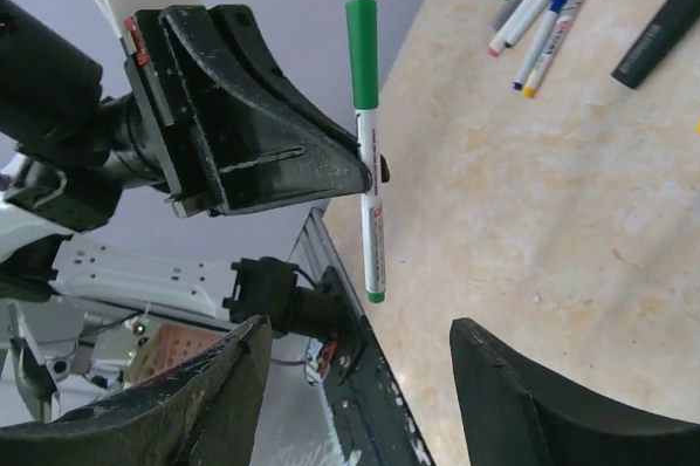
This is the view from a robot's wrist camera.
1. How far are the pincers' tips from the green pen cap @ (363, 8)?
11.7 centimetres
